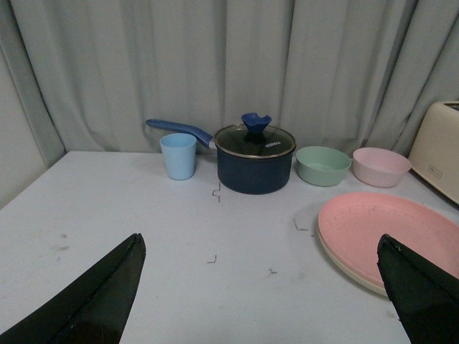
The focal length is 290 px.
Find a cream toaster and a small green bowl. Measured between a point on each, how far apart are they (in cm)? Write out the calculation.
Cream toaster: at (434, 155), depth ≈ 59.9 cm
Small green bowl: at (316, 172), depth ≈ 59.1 cm
Gap in the image plane ≈ 25.5 cm
Depth gap = 59.9 − 59.1 = 0.8 cm
Distance = √(gap in the image plane² + depth gap²) = √(25.5² + 0.8²) = 25.5 cm
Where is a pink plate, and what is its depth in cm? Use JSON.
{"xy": [354, 220], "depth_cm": 50.3}
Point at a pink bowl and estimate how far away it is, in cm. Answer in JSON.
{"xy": [383, 173], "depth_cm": 59.2}
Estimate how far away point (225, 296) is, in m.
0.377
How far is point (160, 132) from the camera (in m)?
0.683
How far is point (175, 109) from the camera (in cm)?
64.0
